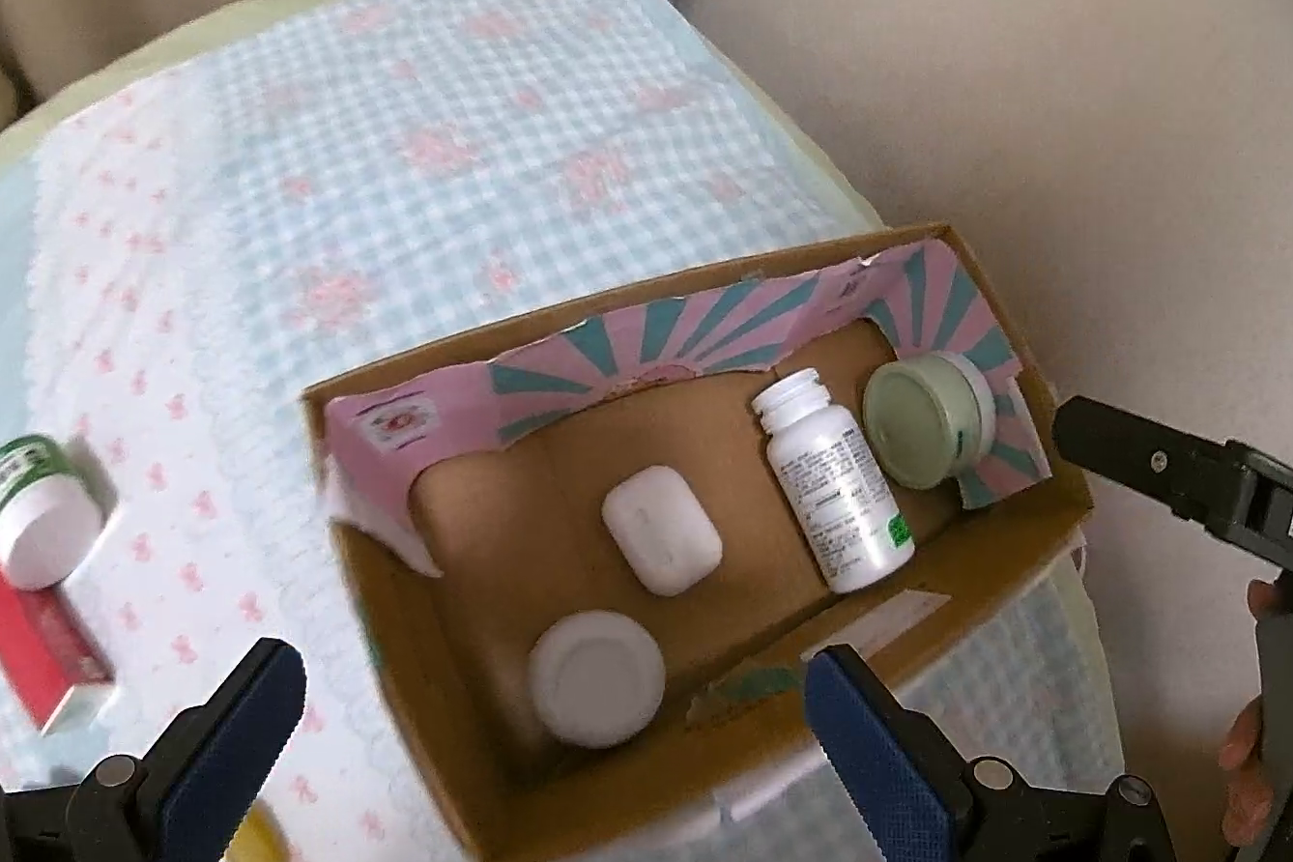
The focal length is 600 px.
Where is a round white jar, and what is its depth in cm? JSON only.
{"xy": [596, 681], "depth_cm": 22.0}
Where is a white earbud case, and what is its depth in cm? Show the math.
Location: (662, 530)
Endpoints: (629, 478), (695, 584)
Size in pixels = sqrt((695 - 629)**2 + (584 - 478)**2) = 125 px
Real size ~ 5.8 cm
Distance = focal length * real size / size in pixels = 600 * 5.8 / 125 = 27.8 cm
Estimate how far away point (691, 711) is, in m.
0.234
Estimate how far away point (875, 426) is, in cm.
29.8
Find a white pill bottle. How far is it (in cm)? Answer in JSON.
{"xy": [836, 486], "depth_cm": 25.5}
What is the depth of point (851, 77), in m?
0.467
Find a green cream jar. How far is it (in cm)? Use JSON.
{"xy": [930, 418], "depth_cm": 25.4}
